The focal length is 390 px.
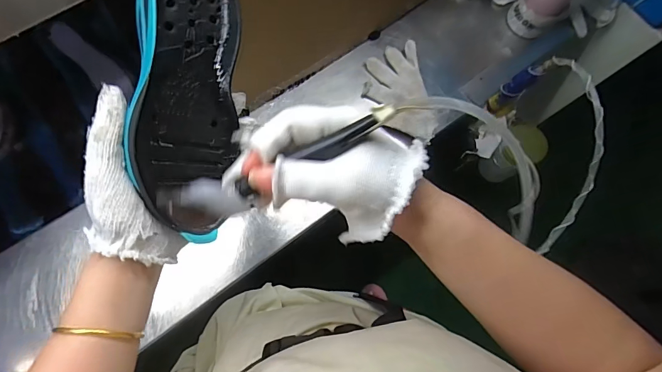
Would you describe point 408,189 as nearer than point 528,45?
Yes

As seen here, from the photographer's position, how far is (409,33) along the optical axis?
0.746 metres

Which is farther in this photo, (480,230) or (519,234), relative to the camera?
(519,234)

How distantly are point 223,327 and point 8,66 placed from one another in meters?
0.664

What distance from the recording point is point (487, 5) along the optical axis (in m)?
0.787

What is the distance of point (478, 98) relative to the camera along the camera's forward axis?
2.314 feet

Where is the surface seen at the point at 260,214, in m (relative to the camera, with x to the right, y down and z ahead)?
(-0.113, 0.045, 0.620)

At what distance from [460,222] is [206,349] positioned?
0.944 feet

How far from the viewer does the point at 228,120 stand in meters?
0.310

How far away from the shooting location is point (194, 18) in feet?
0.954

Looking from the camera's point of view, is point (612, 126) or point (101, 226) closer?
point (101, 226)

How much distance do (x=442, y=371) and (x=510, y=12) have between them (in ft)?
2.444

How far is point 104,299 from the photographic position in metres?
0.280

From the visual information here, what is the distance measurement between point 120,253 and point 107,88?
4.64 inches

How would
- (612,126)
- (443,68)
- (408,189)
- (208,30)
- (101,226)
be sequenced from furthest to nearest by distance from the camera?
(612,126)
(443,68)
(208,30)
(101,226)
(408,189)

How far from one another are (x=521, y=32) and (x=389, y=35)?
10.00 inches

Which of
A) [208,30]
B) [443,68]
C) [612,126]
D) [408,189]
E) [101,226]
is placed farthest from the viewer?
[612,126]

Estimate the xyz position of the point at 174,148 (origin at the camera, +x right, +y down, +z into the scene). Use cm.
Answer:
(-12.1, -2.9, 29.5)

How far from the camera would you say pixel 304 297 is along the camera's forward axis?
0.441 m

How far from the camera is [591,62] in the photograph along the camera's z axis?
2.991ft

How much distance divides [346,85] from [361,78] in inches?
1.17

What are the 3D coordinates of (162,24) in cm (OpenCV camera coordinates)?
(-12.2, -11.7, 27.6)

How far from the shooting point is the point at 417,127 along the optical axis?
2.166 feet
